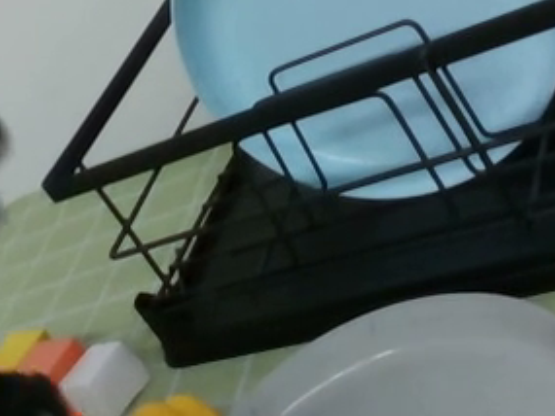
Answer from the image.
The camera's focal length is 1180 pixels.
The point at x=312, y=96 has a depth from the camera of four hundred eighty-nine millimetres.
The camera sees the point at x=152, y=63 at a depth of eight hundred thirty-seven millimetres.
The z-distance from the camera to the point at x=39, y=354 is six hundred twenty-eight millimetres.
